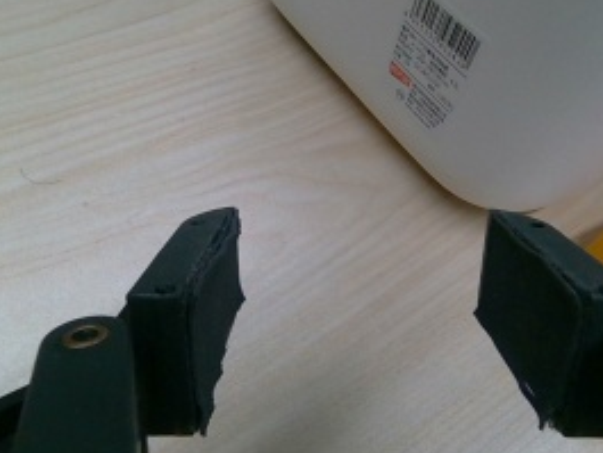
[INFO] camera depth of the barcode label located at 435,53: 0.135 m.
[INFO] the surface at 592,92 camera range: 0.115 m.
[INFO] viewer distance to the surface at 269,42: 0.210 m.
